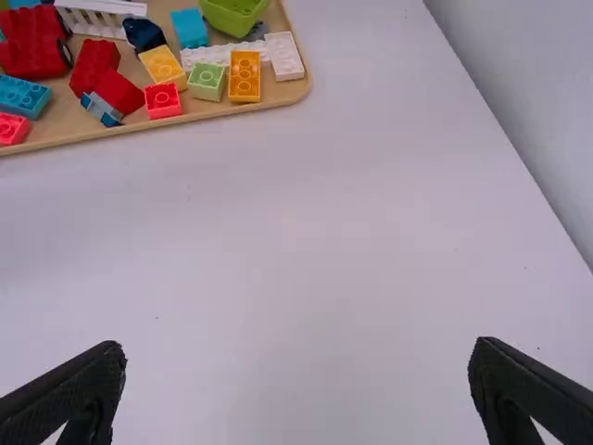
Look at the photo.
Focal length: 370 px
The side of the image the green box at column 207, row 82 must move toward to reach the wheel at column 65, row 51 is the left.
Relative to the yellow block at column 159, row 60, the green box at column 207, row 82 is, in the camera's directions, 5.0 cm to the right, 2.5 cm down and 0.4 cm back.
Gripper direction (vertical, image) to get away from the wheel: down.
